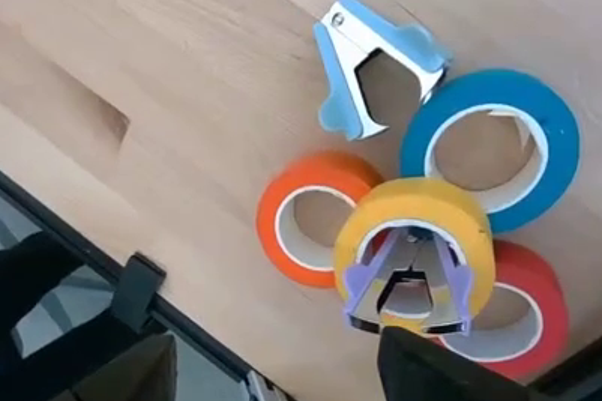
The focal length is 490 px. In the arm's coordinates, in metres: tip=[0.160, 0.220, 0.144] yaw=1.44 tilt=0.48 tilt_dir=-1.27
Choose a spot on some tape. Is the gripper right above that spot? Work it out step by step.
Tape: pixel (418, 230)
Where the gripper would land: (374, 181)
Error right in the image ≈ 0.020 m
Error up in the image ≈ -0.015 m
Image right, in the arm's axes = (cos(yaw), sin(yaw)) = (cos(1.44), sin(1.44)) = (0.130, 0.991)
Image up, in the arm's axes = (-sin(yaw), cos(yaw)) = (-0.991, 0.130)
Move = error right × image right + error up × image up = 0.020 × (0.130, 0.991) + (-0.015) × (-0.991, 0.130) = (0.017, 0.018) m
Target = tip + move = (0.160, 0.220) + (0.017, 0.018) = (0.177, 0.238) m
Distance to move = √(0.017² + 0.018²) = 0.025 m
Lined up (within 0.02 m)? 0.025 ≥ 0.02, so no
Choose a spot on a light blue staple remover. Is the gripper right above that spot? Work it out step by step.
Light blue staple remover: pixel (364, 66)
Where the gripper would land: (374, 181)
Error right in the image ≈ -0.017 m
Error up in the image ≈ 0.035 m
Image right, in the arm's axes = (cos(yaw), sin(yaw)) = (cos(1.44), sin(1.44)) = (0.130, 0.991)
Image up, in the arm's axes = (-sin(yaw), cos(yaw)) = (-0.991, 0.130)
Move = error right × image right + error up × image up = -0.017 × (0.130, 0.991) + 0.035 × (-0.991, 0.130) = (-0.037, -0.012) m
Target = tip + move = (0.160, 0.220) + (-0.037, -0.012) = (0.123, 0.208) m
Distance to move = √((-0.037)² + (-0.012)²) = 0.039 m
Lined up (within 0.02 m)? 0.039 ≥ 0.02, so no
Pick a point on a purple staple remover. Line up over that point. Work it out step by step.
Purple staple remover: pixel (406, 284)
Where the gripper would land: (374, 181)
Error right in the image ≈ 0.021 m
Error up in the image ≈ -0.036 m
Image right, in the arm's axes = (cos(yaw), sin(yaw)) = (cos(1.44), sin(1.44)) = (0.130, 0.991)
Image up, in the arm's axes = (-sin(yaw), cos(yaw)) = (-0.991, 0.130)
Move = error right × image right + error up × image up = 0.021 × (0.130, 0.991) + (-0.036) × (-0.991, 0.130) = (0.038, 0.016) m
Target = tip + move = (0.160, 0.220) + (0.038, 0.016) = (0.198, 0.236) m
Distance to move = √(0.038² + 0.016²) = 0.041 m
Lined up to begin with (within 0.02 m)? 0.041 ≥ 0.02, so no
